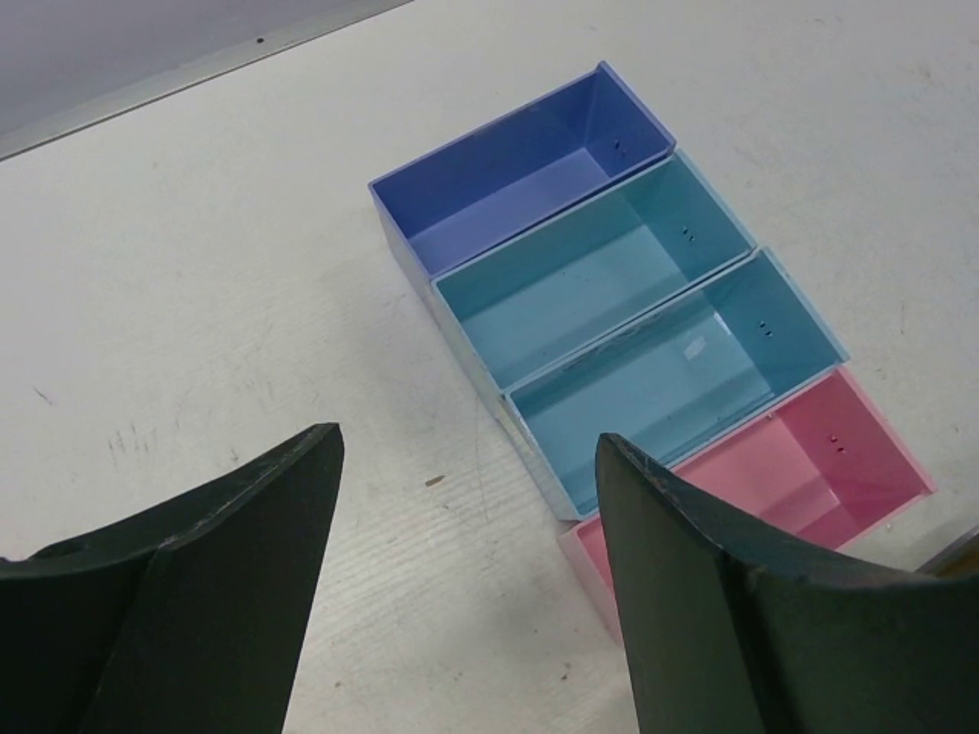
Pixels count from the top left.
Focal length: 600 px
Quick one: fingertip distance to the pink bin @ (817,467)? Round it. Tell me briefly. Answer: From the end effector fingertips to the pink bin @ (817,467) it is 0.30m.
